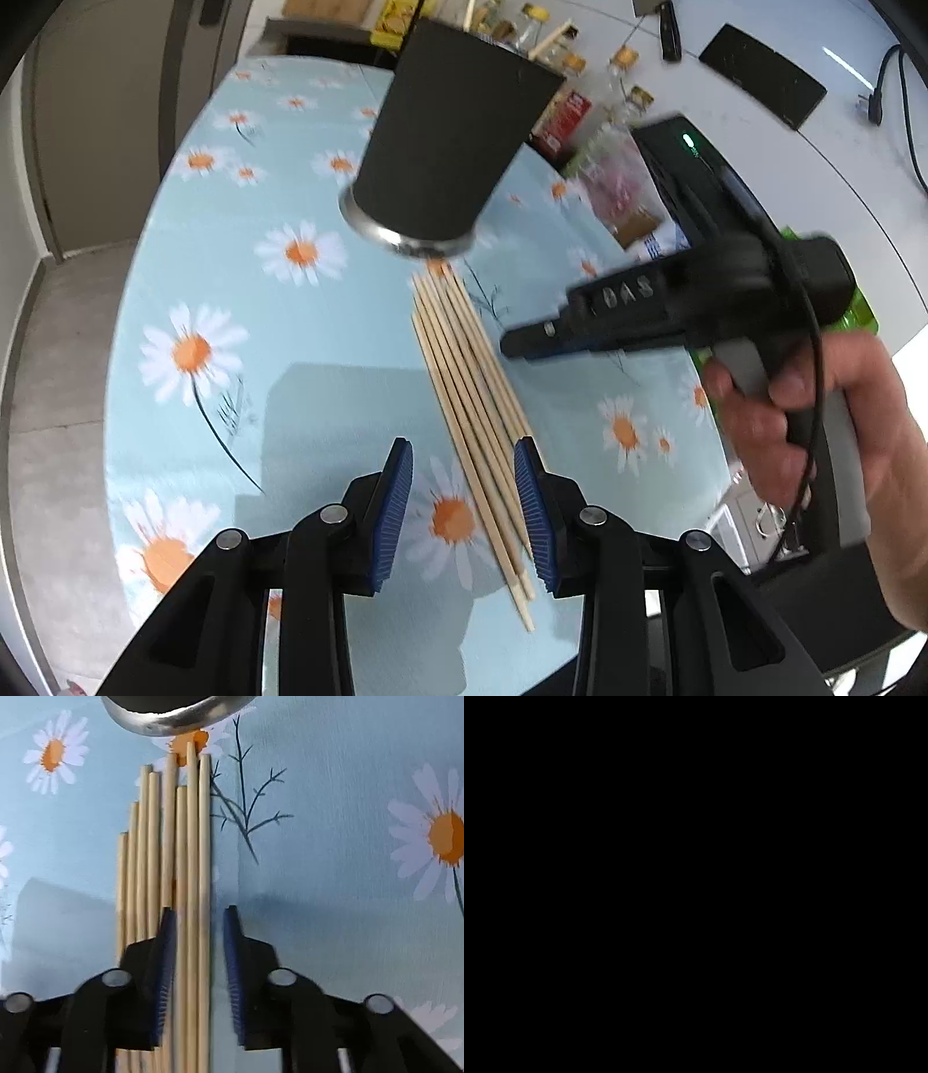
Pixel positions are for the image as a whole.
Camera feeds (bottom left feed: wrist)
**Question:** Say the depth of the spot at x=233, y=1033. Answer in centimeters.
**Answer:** 14.8

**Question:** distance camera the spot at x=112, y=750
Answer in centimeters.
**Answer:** 16.5

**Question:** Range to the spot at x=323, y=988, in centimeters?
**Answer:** 13.7

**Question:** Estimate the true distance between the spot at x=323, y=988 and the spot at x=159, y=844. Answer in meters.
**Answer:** 0.104

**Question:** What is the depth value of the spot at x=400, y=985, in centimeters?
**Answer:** 12.8

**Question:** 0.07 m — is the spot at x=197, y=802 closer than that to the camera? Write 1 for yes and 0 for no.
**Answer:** 0

